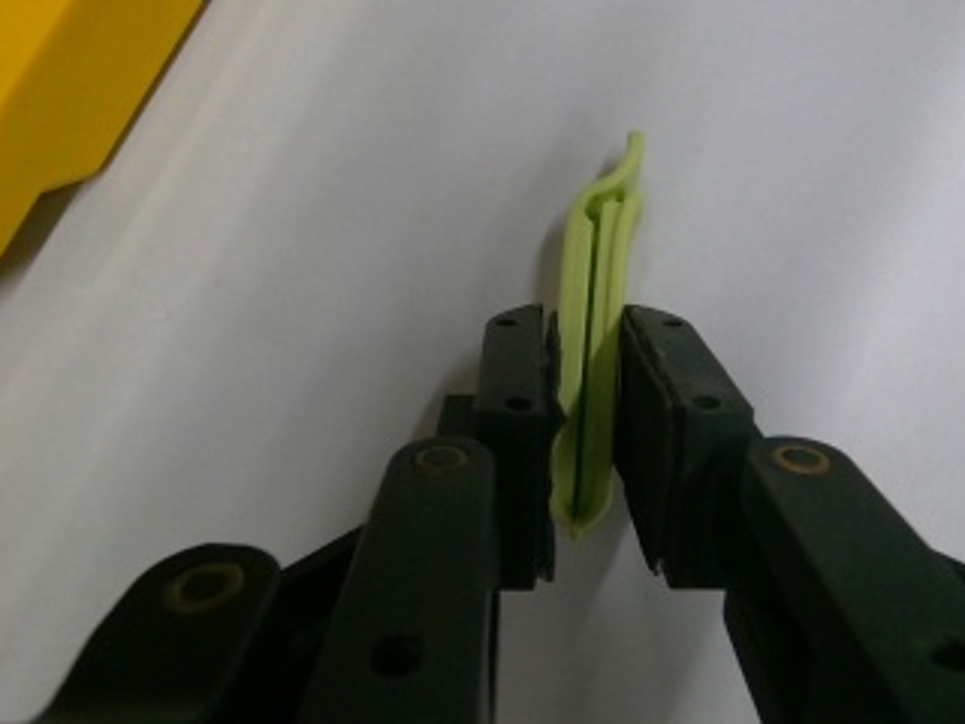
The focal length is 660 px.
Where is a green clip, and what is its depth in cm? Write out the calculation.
Pixel: (595, 348)
Edges: (570, 532), (606, 174)
Size in pixels = √((606 - 570)² + (532 - 174)²) = 360 px
True size ≈ 5.5 cm
Distance = focal length · true size / size in pixels = 660 · 5.5 / 360 = 10.1 cm
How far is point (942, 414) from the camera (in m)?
0.110
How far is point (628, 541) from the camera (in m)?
0.107
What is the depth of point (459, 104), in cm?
12.8
